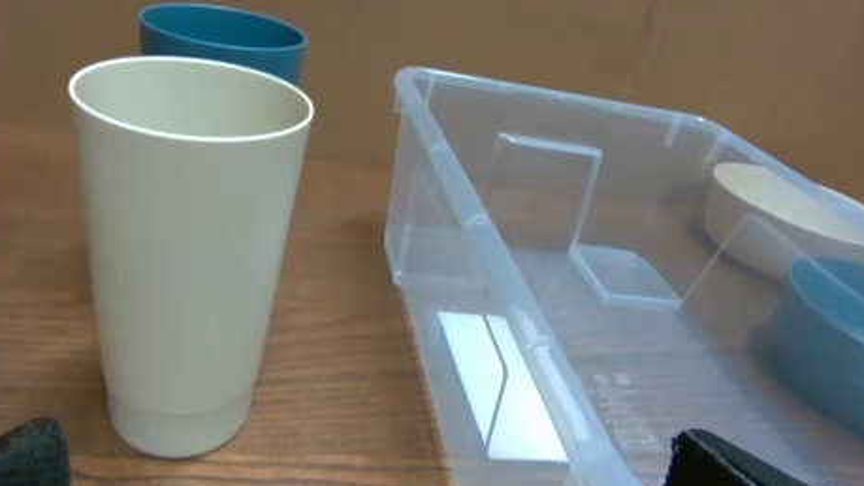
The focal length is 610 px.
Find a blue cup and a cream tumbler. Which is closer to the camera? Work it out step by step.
Blue cup: pixel (217, 23), depth ~ 35.4 cm
Cream tumbler: pixel (206, 117), depth ~ 26.9 cm
Depths: 26.9 < 35.4
Closer to the camera: cream tumbler
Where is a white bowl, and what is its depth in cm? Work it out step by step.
Location: (774, 223)
Edges: (781, 277), (809, 193)
Size in the image = sqrt((809 - 781)**2 + (277 - 193)**2) = 89 px
Actual size ~ 5.9 cm
Depth = focal length * actual size / size in the image = 610 * 5.9 / 89 = 40.4 cm
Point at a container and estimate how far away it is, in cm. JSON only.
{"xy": [603, 326], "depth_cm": 44.7}
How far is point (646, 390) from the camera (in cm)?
39.0
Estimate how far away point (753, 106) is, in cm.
65.4
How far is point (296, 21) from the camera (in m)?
0.548
